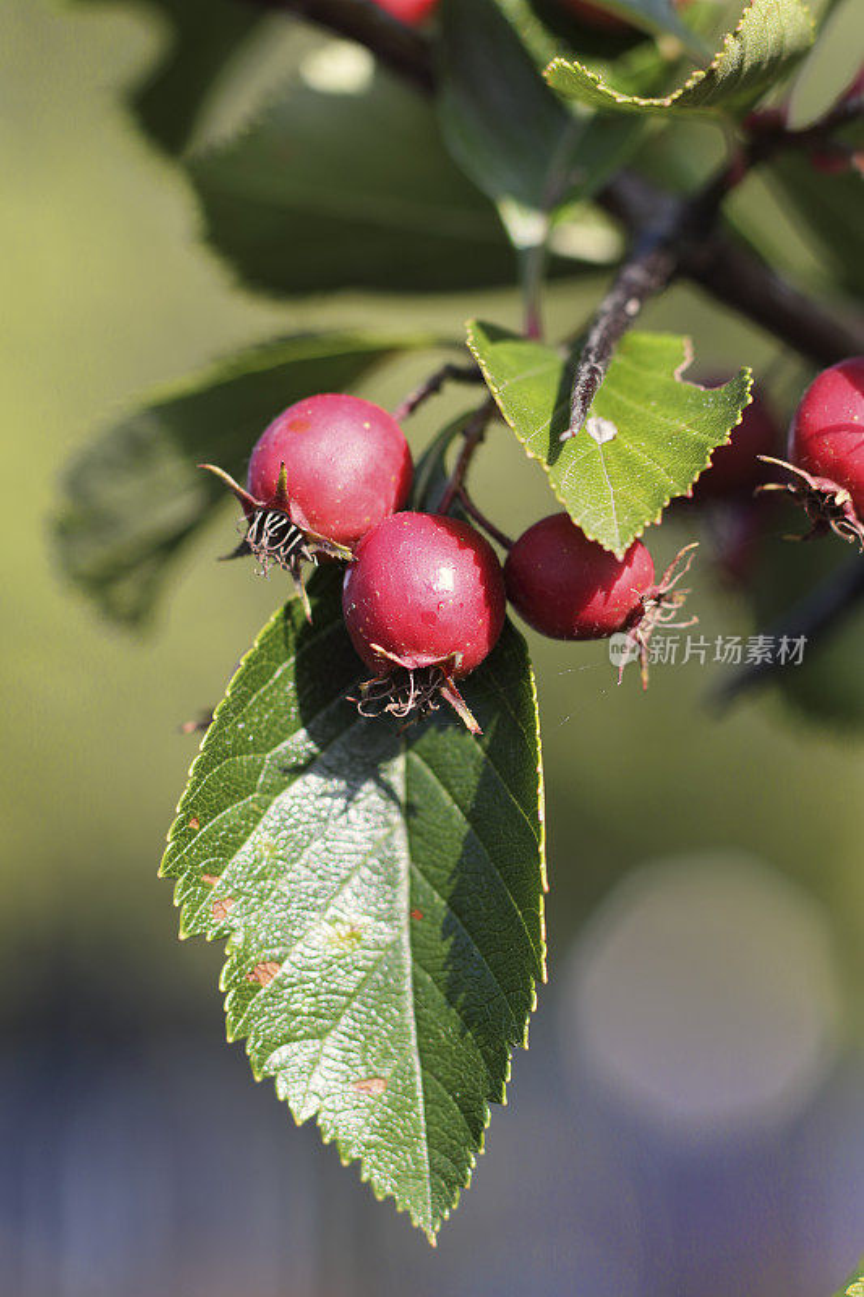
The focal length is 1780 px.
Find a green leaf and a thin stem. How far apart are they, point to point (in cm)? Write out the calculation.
Green leaf: at (372, 898), depth ≈ 14.7 cm
Thin stem: at (467, 451), depth ≈ 14.5 cm
Difference in the image plane ≈ 3.8 cm
Depth difference = 14.7 − 14.5 = 0.2 cm
Distance = √(difference in the image plane² + depth difference²) = √(3.8² + 0.2²) = 3.8 cm
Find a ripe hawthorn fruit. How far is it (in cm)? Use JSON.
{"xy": [422, 612], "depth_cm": 13.3}
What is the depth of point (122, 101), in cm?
22.0
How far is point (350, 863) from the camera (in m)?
0.147
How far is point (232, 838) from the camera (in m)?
0.144
